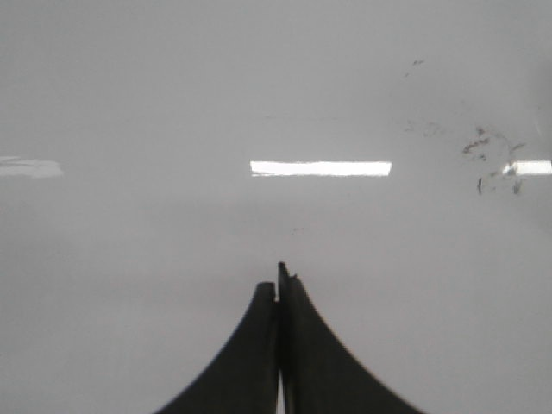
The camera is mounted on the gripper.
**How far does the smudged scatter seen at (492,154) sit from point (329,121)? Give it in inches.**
around 5.5 inches

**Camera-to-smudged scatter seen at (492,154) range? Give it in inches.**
around 14.2 inches

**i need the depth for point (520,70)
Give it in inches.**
around 14.1 inches

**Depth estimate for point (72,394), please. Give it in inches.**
around 15.1 inches

